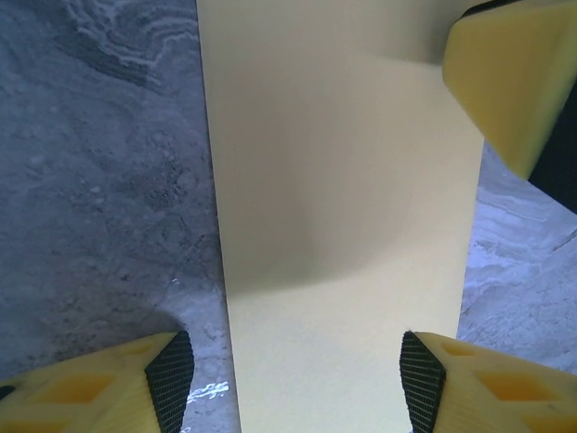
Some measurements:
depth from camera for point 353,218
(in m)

0.108 m

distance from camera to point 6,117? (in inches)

2.4 in

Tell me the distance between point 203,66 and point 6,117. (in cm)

3.5 cm

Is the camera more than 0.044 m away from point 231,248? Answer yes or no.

Yes

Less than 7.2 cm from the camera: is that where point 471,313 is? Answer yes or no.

No

